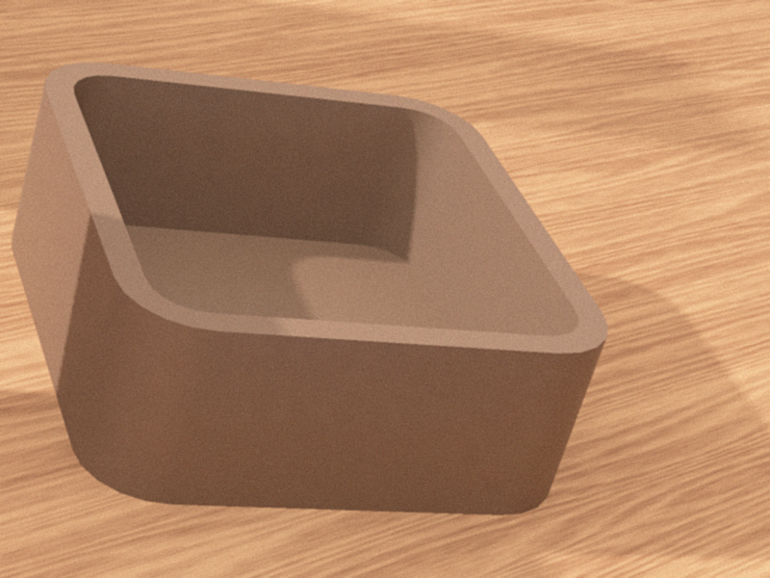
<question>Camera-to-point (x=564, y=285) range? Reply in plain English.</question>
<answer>The distance between the lens and point (x=564, y=285) is 21.1 in.</answer>
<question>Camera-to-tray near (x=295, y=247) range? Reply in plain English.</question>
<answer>The distance between the lens and the tray near (x=295, y=247) is 24.1 in.</answer>
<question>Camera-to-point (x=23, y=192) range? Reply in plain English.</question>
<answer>The distance between the lens and point (x=23, y=192) is 22.4 in.</answer>
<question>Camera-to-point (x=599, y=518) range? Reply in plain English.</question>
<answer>The distance between the lens and point (x=599, y=518) is 21.2 in.</answer>
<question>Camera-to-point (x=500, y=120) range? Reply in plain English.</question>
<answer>The distance between the lens and point (x=500, y=120) is 28.8 in.</answer>
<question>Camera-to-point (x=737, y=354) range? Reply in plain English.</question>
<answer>The distance between the lens and point (x=737, y=354) is 24.9 in.</answer>
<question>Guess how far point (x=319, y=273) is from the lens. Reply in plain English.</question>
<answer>The photo places point (x=319, y=273) at a depth of 23.7 in.</answer>
